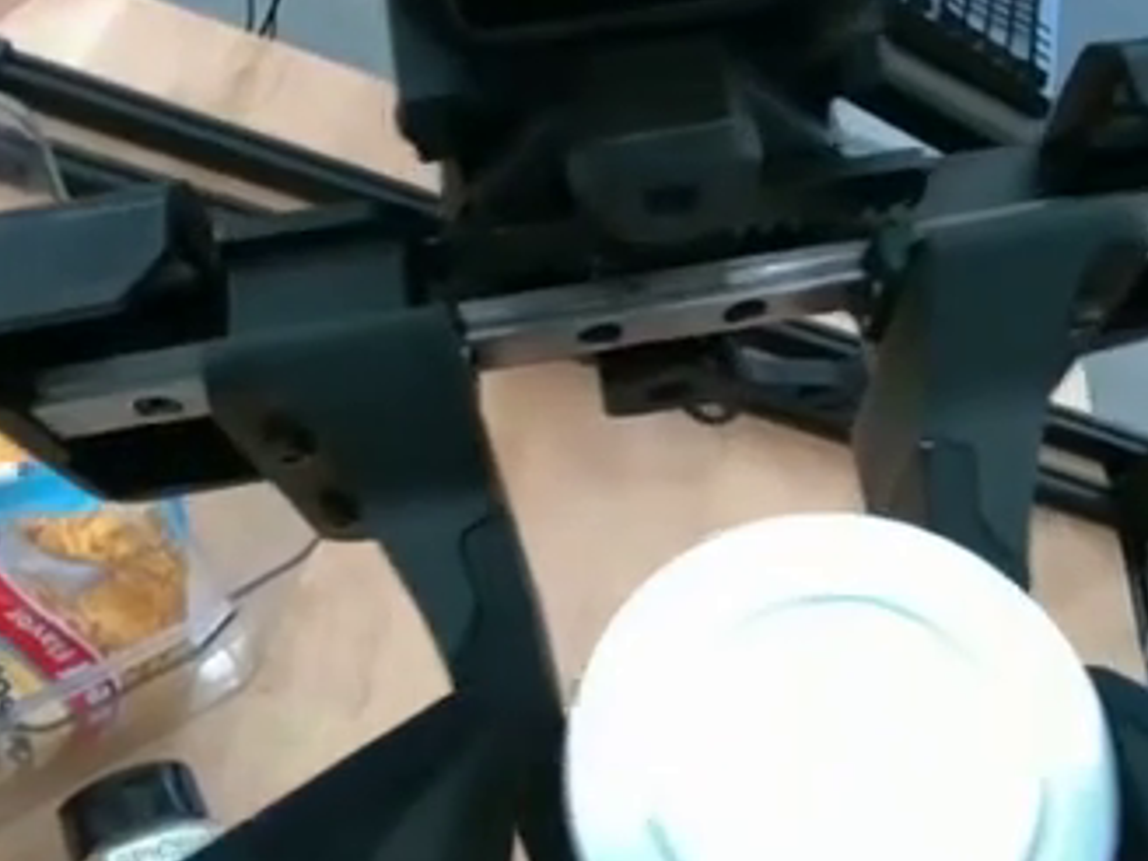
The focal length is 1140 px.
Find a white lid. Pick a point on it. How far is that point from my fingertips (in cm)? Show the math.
Where the fingertips would meet: pixel (779, 707), depth ≈ 11.0 cm
White lid: pixel (838, 785), depth ≈ 9.1 cm
Ahead = object depth - fingertip depth = 9.1 - 11.0 = -1.9 cm
Right of the fingertips ≈ 0.3 cm
Down from the fingertips ≈ 0.3 cm
Straight-line distance = √(ahead² + right² + down²) = √((-1.9)² + 0.3² + 0.3²) = 1.9 cm
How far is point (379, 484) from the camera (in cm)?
13.3
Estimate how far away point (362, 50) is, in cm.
201.5
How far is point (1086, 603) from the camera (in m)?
0.659
